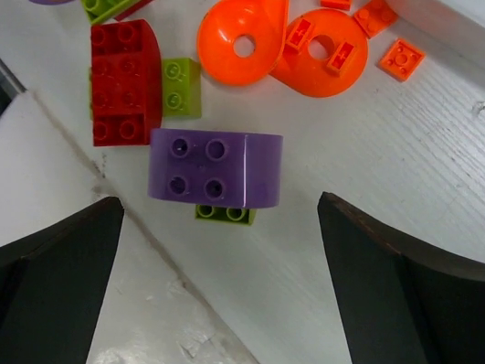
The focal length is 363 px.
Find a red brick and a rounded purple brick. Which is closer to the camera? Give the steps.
Red brick: pixel (125, 81), depth ≈ 18.3 cm
Rounded purple brick: pixel (214, 167), depth ≈ 15.0 cm
Comparison: 15.0 < 18.3
Closer: rounded purple brick
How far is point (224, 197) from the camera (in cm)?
14.9
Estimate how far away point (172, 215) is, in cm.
21.8
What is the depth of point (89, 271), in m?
0.117
